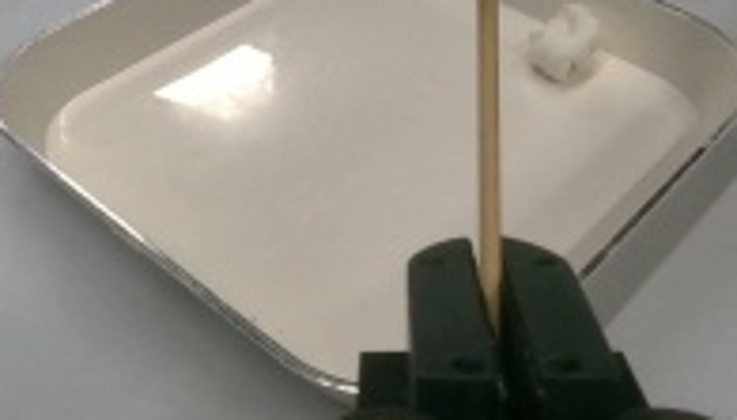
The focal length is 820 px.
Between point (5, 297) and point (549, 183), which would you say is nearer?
point (5, 297)

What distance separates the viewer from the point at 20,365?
0.168 meters

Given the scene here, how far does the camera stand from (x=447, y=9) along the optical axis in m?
0.255

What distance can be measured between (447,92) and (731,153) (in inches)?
3.00

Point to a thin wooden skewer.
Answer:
(485, 92)

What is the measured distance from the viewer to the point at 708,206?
19.8 cm

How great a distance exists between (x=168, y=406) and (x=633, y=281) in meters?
0.103

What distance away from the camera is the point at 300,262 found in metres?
0.185

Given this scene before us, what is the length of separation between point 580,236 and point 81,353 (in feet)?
0.369

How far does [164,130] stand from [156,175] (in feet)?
0.056

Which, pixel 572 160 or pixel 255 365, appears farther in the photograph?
pixel 572 160

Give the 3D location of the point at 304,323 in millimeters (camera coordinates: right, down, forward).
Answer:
(-13, 24, 173)

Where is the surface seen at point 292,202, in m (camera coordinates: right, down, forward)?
(-0.018, -0.002, 0.198)

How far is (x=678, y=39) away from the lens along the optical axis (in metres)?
0.224

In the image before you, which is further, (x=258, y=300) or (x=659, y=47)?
(x=659, y=47)

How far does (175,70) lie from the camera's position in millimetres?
235

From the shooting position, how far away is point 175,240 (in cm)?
19.1

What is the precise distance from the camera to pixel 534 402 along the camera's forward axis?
76 millimetres
